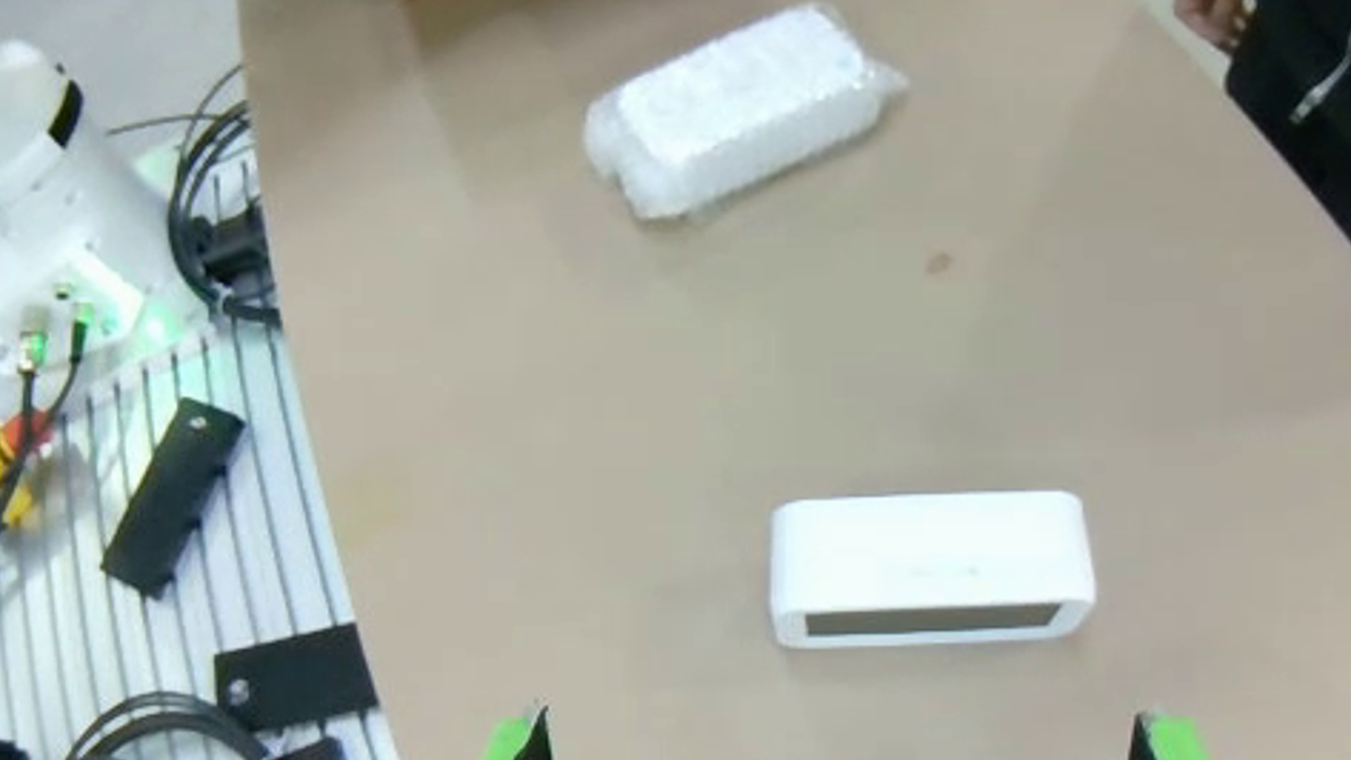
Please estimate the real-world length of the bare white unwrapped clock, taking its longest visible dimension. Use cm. 13.3cm
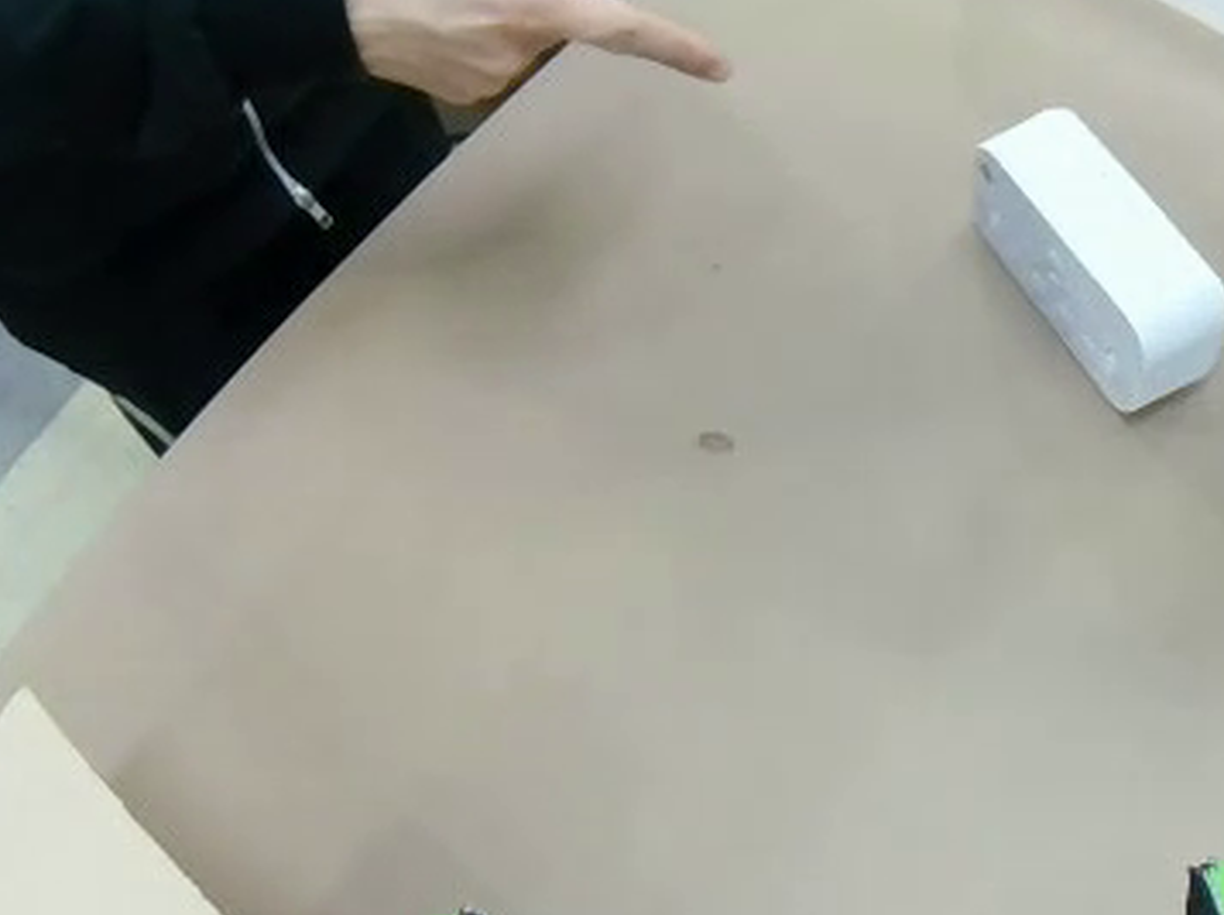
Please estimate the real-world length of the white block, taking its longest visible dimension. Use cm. 14.1cm
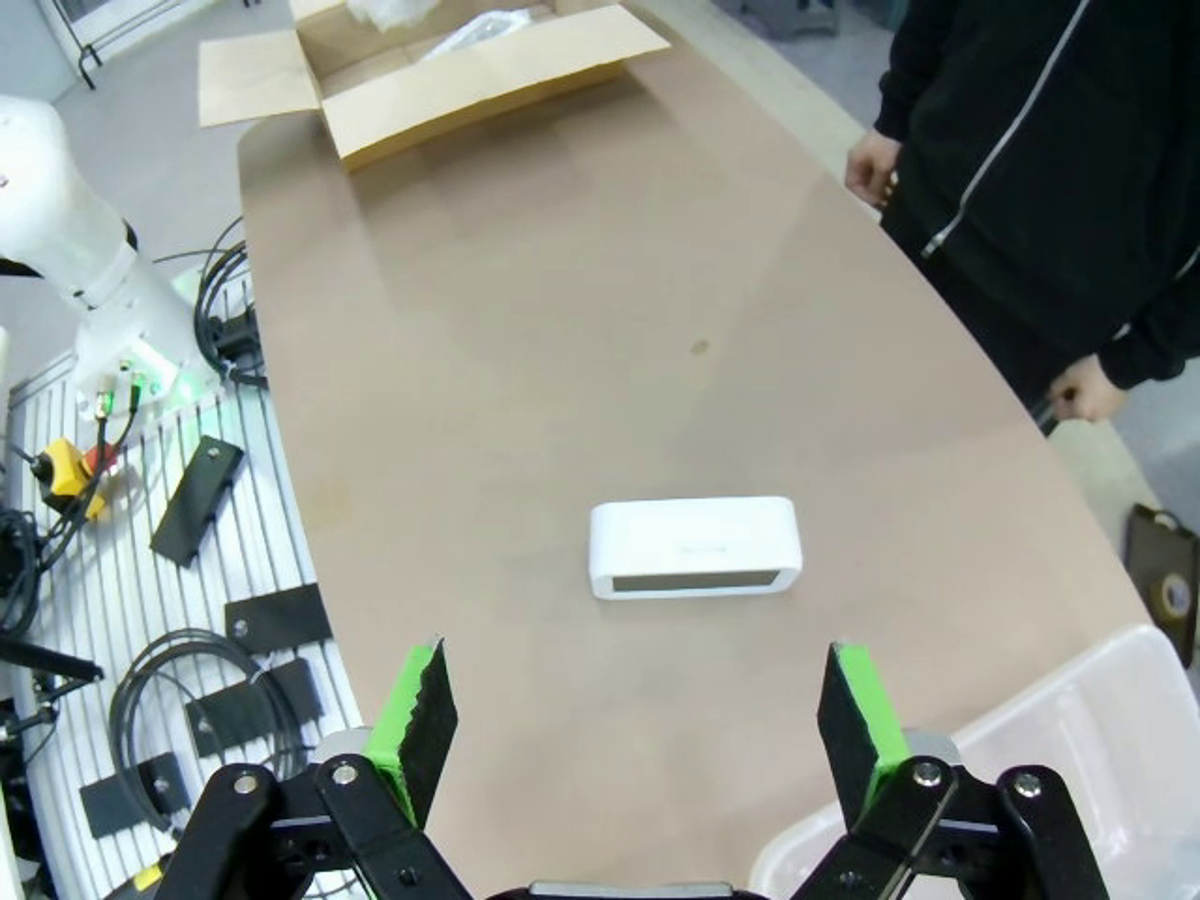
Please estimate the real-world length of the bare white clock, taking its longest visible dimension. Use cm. 13.3cm
